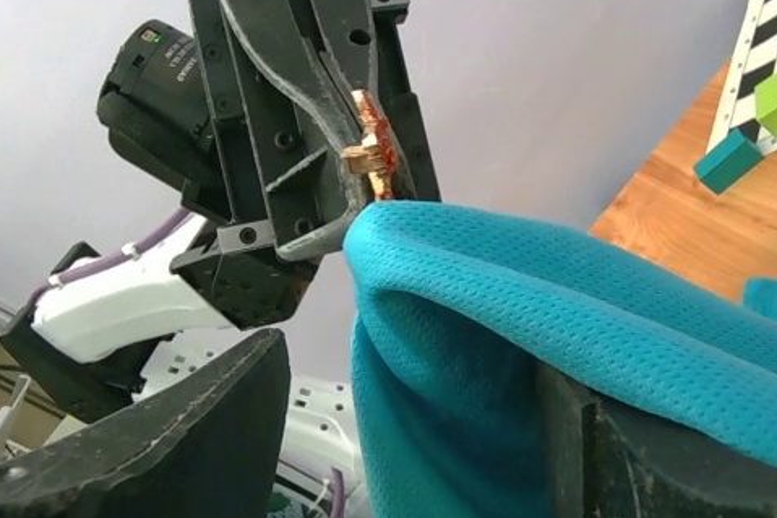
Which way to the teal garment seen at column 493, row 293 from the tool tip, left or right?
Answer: From what I can see, right.
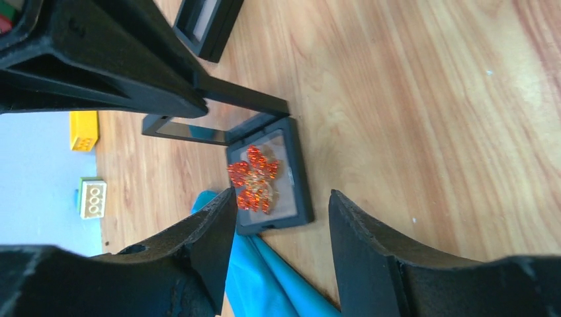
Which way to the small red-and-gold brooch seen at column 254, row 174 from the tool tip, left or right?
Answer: From what I can see, left.
